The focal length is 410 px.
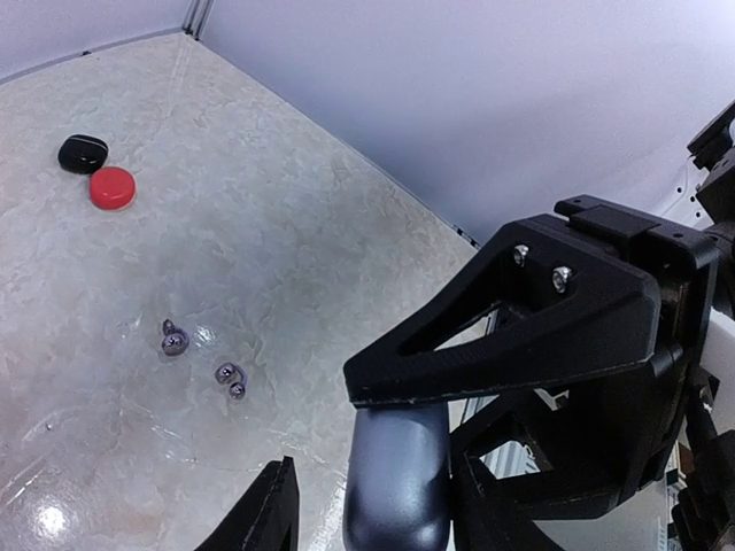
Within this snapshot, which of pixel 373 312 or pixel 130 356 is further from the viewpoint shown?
pixel 373 312

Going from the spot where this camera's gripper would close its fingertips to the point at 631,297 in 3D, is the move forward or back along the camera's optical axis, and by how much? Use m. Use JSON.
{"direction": "back", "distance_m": 0.020}

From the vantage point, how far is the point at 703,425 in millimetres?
86

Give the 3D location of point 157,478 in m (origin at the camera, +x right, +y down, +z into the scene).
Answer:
(-0.150, 0.143, 0.237)

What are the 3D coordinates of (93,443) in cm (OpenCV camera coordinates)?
(-19.5, 11.9, 22.5)

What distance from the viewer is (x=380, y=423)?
0.094 metres

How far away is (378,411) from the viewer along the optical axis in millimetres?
96

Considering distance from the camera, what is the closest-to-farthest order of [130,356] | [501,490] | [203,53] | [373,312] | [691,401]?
[501,490] → [691,401] → [130,356] → [373,312] → [203,53]

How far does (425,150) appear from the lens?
657 mm

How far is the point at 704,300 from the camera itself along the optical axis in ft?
0.269

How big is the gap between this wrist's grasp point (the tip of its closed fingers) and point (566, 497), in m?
0.065

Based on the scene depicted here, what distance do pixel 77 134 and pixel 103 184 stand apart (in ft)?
0.364

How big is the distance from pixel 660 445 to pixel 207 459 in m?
0.283

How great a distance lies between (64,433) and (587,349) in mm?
312

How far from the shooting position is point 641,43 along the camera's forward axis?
420 millimetres

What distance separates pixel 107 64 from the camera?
0.447m

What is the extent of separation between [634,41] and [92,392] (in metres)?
0.742

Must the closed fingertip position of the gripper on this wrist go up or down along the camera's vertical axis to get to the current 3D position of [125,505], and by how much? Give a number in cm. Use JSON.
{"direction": "down", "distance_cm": 10.7}

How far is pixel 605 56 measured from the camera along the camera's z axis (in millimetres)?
457

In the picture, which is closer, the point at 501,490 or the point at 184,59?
the point at 501,490

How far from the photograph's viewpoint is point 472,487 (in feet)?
0.258

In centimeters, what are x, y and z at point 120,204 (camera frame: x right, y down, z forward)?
(-24.1, -6.9, 33.8)

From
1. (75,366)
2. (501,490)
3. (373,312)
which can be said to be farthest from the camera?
(373,312)

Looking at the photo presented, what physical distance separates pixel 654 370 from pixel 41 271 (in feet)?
1.306

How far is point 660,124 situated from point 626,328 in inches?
23.64

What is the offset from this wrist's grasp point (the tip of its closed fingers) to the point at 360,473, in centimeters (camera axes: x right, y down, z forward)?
(-0.3, -0.4, -0.6)

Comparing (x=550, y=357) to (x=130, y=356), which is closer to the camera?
(x=550, y=357)
